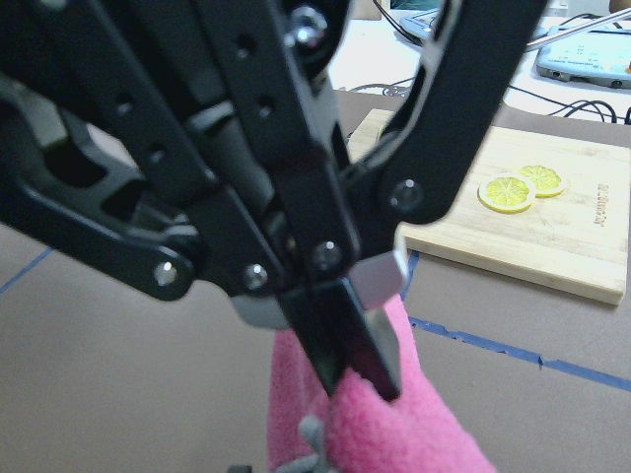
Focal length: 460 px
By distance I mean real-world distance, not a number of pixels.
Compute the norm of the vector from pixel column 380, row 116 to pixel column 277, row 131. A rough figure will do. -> 0.59 m
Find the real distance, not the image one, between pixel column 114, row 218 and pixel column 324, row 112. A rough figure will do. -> 0.05 m
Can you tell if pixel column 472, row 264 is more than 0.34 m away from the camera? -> yes
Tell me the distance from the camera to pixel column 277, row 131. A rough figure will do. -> 0.08 m
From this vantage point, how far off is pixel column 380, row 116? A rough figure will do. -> 0.64 m
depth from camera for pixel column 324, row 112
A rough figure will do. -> 0.09 m
